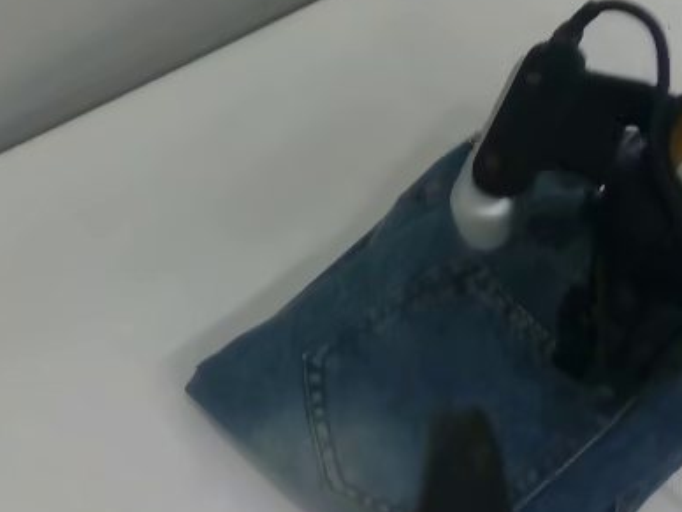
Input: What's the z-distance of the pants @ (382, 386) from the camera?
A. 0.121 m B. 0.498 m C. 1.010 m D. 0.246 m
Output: B. 0.498 m
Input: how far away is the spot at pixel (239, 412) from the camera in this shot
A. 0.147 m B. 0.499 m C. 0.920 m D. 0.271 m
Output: B. 0.499 m
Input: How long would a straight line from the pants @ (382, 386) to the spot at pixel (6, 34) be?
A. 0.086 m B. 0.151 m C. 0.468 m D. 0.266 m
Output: D. 0.266 m
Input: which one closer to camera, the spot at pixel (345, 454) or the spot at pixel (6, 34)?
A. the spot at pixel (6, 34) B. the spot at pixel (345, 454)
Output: B. the spot at pixel (345, 454)
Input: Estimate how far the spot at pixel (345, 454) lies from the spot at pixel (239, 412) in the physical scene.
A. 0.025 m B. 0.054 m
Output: B. 0.054 m
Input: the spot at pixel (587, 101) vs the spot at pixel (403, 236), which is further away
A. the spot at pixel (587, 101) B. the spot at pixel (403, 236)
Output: B. the spot at pixel (403, 236)
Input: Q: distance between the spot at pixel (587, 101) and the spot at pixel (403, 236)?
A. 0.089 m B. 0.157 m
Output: B. 0.157 m
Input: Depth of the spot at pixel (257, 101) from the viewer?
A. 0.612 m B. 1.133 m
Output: A. 0.612 m
